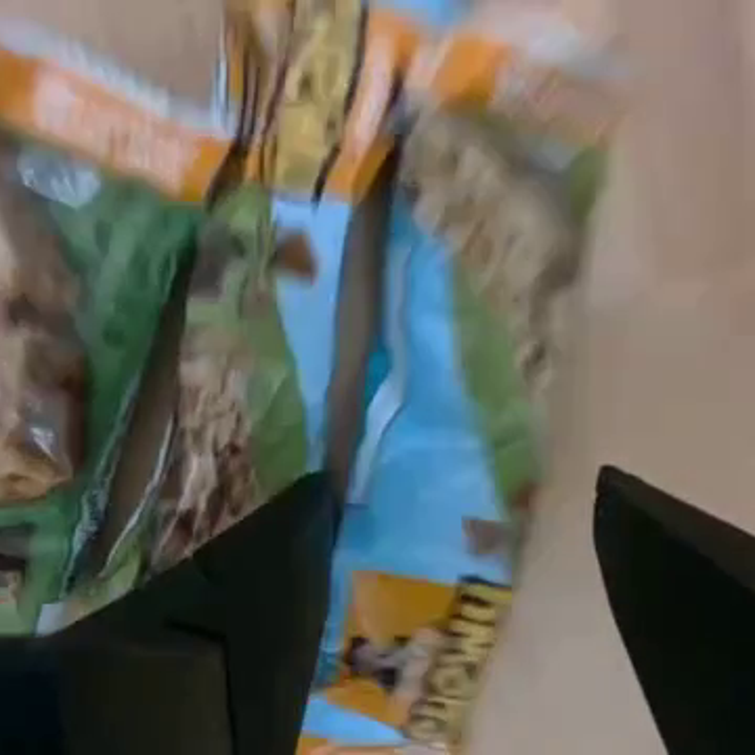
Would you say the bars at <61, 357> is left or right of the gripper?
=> Left.
